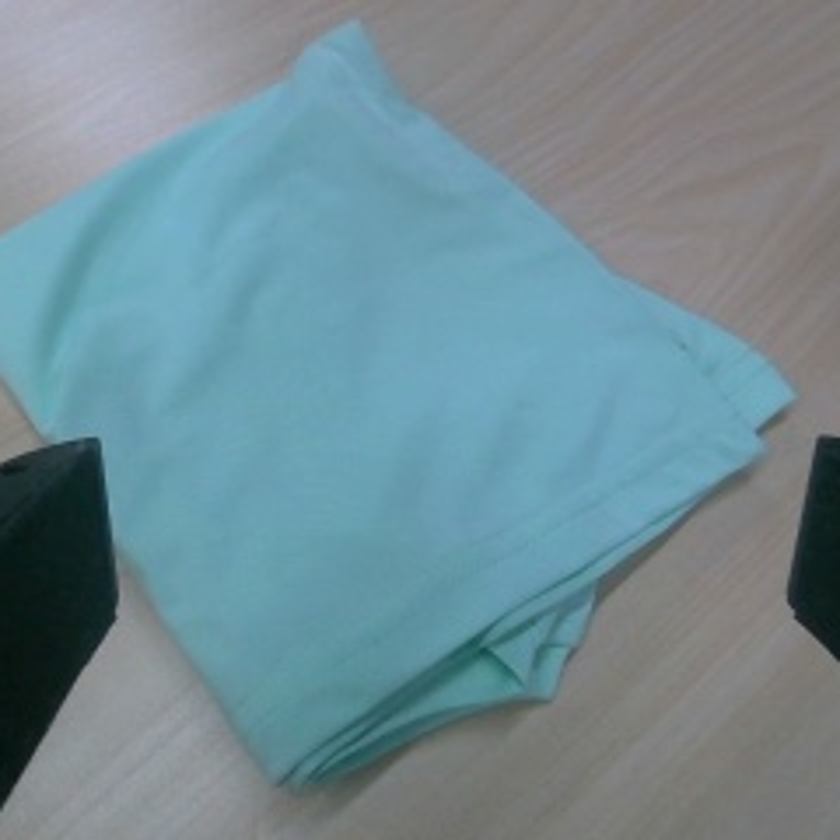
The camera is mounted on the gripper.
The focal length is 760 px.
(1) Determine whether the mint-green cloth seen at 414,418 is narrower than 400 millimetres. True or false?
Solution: true
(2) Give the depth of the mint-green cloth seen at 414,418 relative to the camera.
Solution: 206 millimetres
